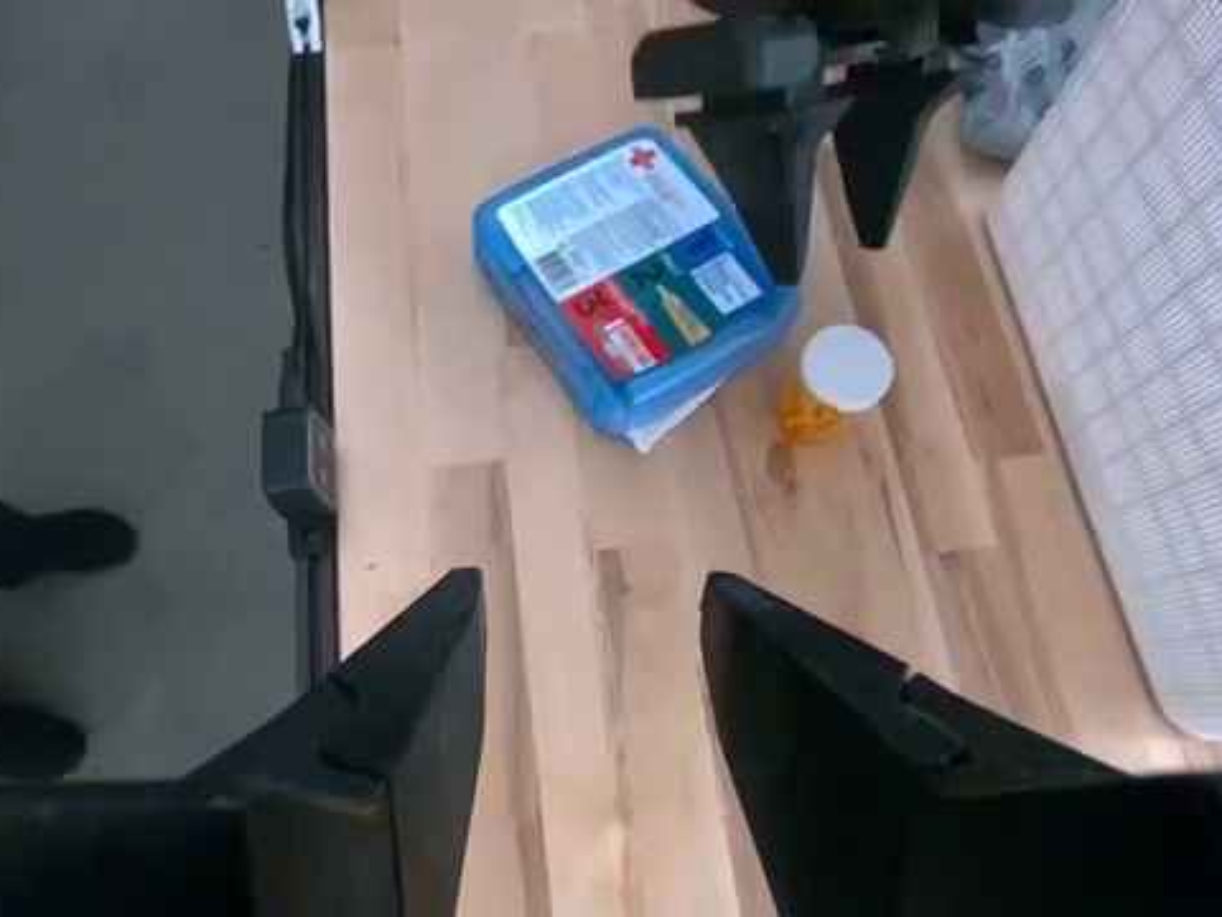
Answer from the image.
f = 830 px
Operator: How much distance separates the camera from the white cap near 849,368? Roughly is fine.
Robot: 41 centimetres
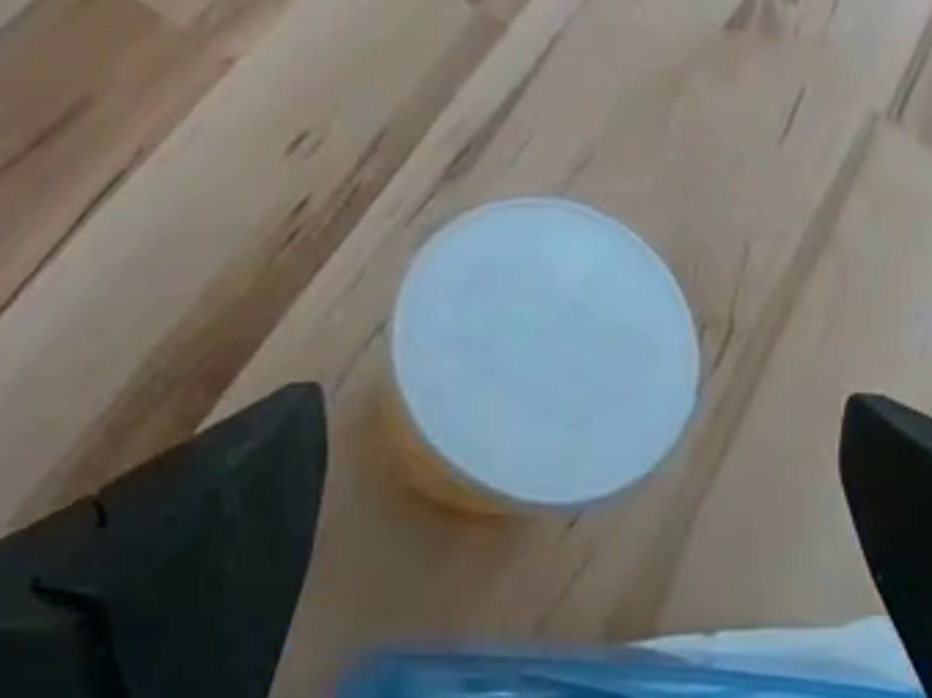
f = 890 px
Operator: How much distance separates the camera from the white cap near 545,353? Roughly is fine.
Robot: 12 centimetres
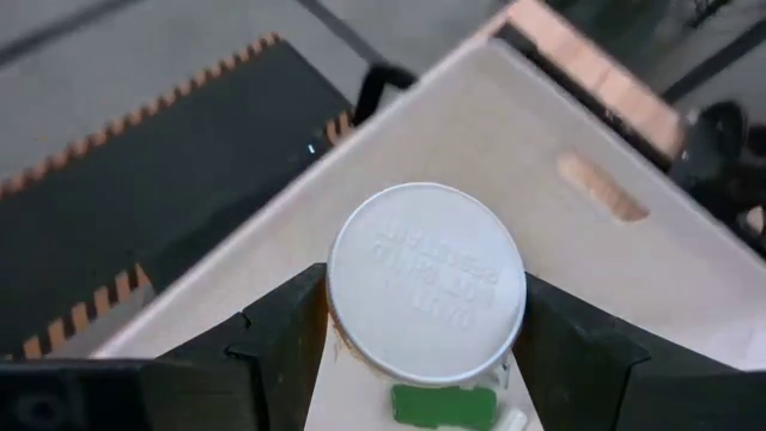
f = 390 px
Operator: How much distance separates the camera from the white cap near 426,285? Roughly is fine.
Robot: 9 centimetres
